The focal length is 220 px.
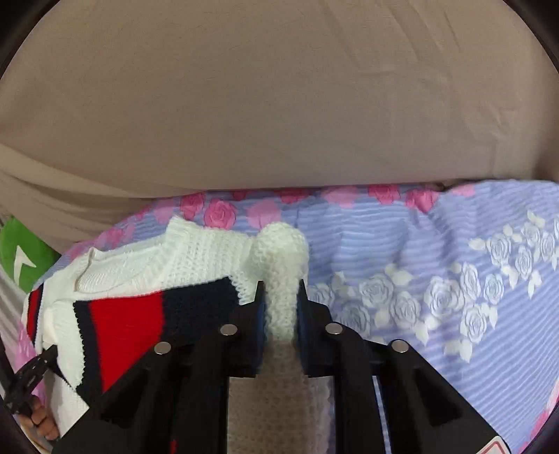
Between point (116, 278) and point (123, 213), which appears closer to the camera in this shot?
point (116, 278)

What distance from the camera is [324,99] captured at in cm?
8.9

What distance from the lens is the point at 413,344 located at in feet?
0.264

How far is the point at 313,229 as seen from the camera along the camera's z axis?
0.146 metres

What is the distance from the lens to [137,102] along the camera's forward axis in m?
0.081

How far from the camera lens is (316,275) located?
125mm

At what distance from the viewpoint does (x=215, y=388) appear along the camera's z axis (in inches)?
1.96

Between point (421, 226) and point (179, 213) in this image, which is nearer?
point (421, 226)

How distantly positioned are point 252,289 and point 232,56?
127 mm

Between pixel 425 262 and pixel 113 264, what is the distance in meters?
0.263

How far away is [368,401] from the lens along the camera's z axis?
0.145 feet

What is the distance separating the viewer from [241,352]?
0.069 m

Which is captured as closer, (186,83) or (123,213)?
(186,83)

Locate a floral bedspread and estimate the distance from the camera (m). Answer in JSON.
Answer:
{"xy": [419, 279], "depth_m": 0.099}

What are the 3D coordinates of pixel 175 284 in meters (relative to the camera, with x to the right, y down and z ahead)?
(-0.078, 0.036, 0.143)

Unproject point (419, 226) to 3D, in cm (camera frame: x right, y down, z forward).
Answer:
(9.2, -0.6, 12.2)

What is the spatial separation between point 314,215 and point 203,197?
10.1 cm

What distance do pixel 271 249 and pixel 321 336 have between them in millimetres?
54
